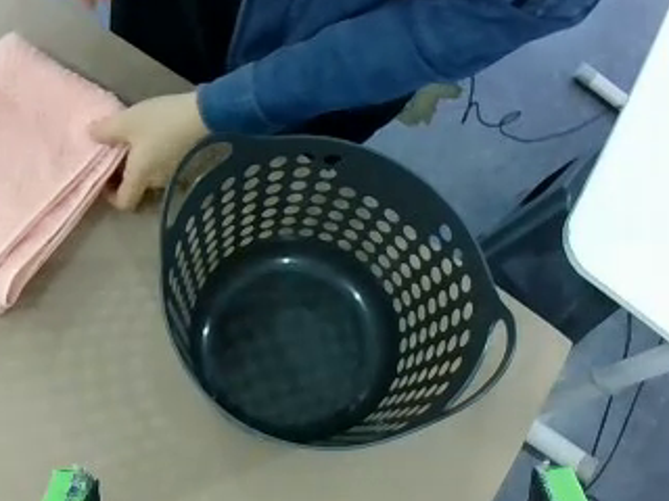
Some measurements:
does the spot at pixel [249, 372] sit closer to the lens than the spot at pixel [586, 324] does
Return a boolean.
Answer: true
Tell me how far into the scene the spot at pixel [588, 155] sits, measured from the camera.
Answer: It's 59.7 inches away.
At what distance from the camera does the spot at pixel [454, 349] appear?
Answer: It's 24.1 inches away.
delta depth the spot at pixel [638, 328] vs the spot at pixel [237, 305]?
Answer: 44.3 inches farther.
